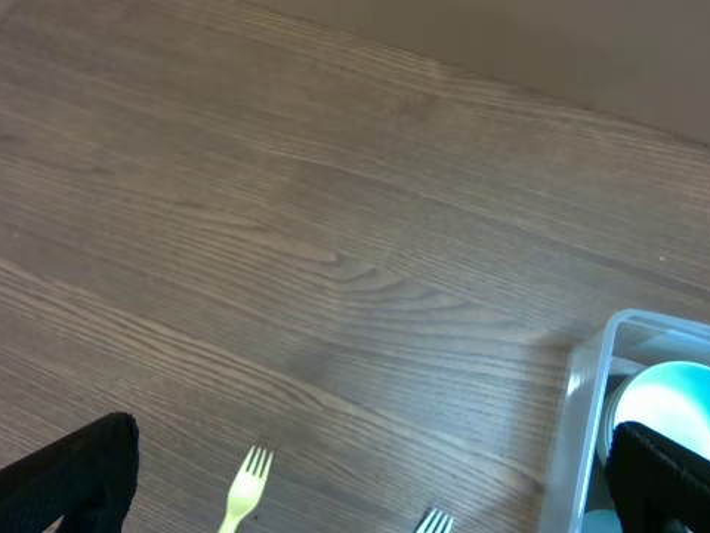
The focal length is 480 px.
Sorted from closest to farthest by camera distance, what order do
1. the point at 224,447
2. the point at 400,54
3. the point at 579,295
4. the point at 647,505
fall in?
1. the point at 647,505
2. the point at 224,447
3. the point at 579,295
4. the point at 400,54

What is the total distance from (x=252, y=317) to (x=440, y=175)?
9.21 inches

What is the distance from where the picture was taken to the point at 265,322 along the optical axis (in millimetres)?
449

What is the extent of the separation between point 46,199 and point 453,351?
0.430 metres

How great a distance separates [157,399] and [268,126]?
0.291m

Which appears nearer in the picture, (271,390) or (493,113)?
(271,390)

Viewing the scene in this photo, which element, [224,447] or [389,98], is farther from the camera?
[389,98]

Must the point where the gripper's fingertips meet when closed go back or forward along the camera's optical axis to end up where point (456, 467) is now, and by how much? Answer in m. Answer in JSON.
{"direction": "forward", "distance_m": 0.309}

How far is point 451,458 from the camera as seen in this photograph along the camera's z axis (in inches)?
16.00

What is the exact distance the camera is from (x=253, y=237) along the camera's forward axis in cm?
47.6

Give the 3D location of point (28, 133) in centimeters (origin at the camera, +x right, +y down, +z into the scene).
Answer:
(-34.4, -14.0, 52.1)

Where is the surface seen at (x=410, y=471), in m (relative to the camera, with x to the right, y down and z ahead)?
(0.047, 0.174, 0.405)

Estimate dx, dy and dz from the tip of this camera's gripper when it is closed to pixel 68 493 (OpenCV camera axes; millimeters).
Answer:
(-48, 1, -19)

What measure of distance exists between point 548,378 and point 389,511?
18.0cm

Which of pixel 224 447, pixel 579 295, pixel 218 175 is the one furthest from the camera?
pixel 218 175

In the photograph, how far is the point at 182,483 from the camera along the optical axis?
408mm

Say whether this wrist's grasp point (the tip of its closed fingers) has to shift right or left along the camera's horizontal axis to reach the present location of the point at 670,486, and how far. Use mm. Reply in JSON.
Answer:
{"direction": "right", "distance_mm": 47}

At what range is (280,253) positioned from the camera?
47.0cm

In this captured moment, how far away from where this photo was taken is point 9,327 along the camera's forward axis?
1.493 feet

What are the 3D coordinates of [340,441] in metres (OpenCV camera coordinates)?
(-0.012, 0.151, 0.414)

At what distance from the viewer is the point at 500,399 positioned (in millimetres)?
420

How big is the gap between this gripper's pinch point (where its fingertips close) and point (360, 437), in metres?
0.339

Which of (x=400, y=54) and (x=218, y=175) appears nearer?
(x=218, y=175)

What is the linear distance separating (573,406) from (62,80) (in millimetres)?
619

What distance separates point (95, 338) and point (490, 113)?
45.3cm

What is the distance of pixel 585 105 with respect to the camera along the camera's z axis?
0.508 meters

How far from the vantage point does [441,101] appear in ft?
1.705
